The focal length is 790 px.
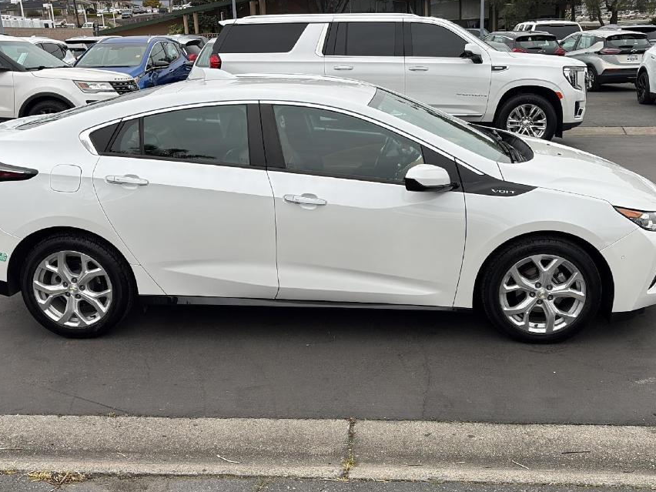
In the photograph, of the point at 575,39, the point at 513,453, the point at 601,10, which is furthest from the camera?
the point at 601,10

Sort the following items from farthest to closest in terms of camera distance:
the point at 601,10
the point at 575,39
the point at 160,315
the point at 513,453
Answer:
the point at 601,10
the point at 575,39
the point at 160,315
the point at 513,453

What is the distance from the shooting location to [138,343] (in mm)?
4999

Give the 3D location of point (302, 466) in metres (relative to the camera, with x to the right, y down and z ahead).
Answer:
(-0.12, 1.00, 3.64)

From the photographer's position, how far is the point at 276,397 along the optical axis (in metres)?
4.27

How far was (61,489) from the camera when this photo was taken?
3506 mm

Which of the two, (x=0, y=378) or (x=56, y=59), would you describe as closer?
(x=0, y=378)

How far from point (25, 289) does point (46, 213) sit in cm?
53

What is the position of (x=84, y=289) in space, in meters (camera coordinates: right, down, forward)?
(-1.50, 0.26, 4.90)

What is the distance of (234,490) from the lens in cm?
346

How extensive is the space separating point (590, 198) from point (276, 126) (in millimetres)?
1901

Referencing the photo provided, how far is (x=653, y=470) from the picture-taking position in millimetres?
3539

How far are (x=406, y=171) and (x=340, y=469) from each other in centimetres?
183

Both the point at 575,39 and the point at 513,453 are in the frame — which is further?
the point at 575,39

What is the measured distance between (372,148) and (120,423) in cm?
208

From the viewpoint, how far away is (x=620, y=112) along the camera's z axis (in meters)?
15.6

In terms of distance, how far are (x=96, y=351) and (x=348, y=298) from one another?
5.17 ft

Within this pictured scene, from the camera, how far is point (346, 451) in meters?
3.74

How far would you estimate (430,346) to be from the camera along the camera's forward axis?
486 centimetres

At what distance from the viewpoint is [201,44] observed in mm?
22616

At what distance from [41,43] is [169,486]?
21.8 m

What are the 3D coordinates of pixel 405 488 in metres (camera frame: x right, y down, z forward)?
(0.33, 1.05, 3.44)

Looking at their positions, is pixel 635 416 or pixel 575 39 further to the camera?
pixel 575 39
